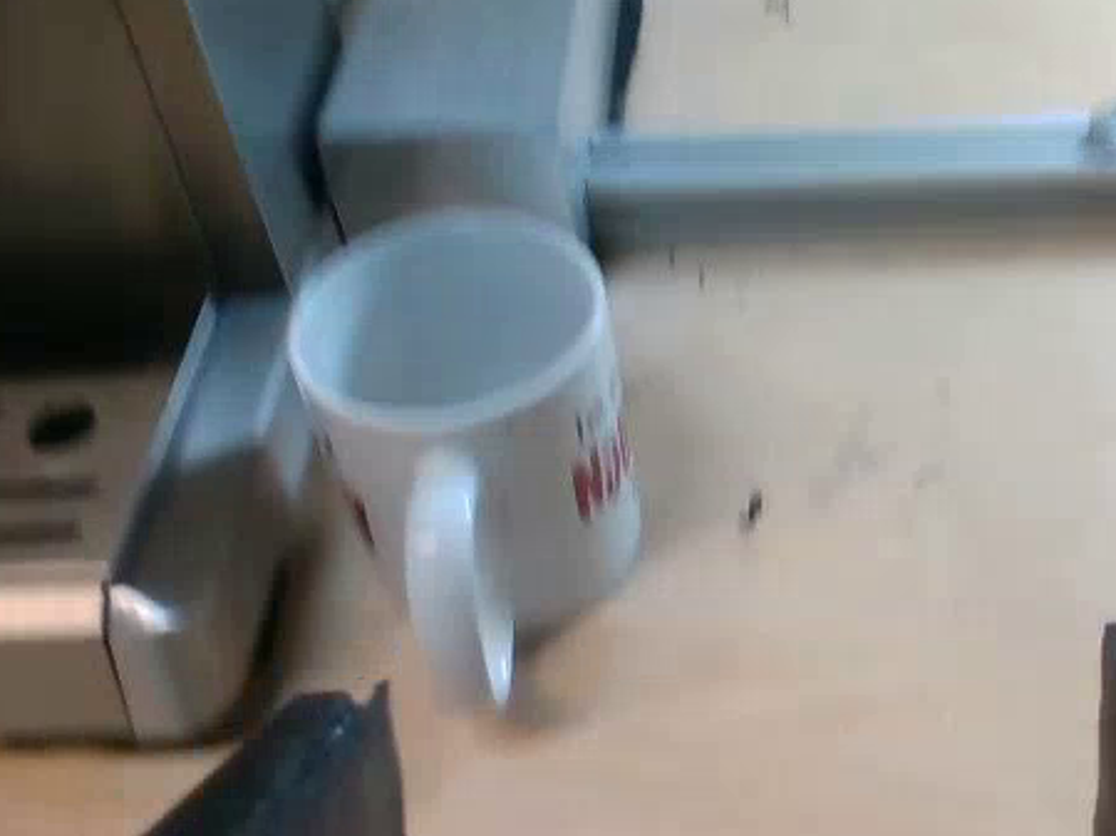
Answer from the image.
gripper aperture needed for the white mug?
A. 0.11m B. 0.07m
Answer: B.
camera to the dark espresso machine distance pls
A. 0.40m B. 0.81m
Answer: A.
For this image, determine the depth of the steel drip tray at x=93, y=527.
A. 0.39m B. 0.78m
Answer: A.
